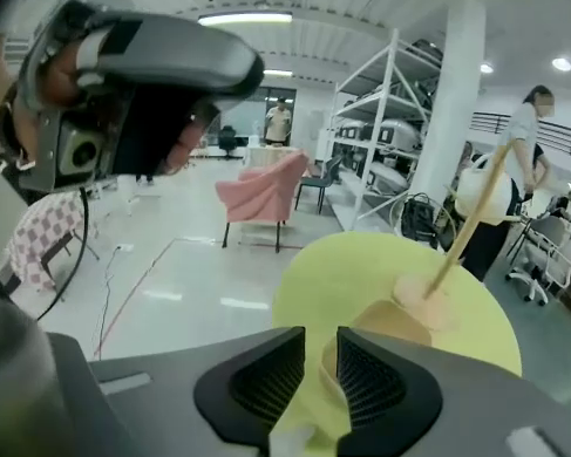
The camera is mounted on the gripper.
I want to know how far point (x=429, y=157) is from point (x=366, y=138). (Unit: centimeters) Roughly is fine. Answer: roughly 68 cm
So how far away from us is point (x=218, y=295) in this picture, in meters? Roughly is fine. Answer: roughly 1.09 m
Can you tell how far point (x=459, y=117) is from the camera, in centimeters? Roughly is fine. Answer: roughly 78 cm
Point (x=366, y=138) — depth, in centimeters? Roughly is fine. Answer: roughly 153 cm
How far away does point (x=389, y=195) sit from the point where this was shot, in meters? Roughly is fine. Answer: roughly 1.36 m
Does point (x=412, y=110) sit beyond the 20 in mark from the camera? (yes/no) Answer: yes
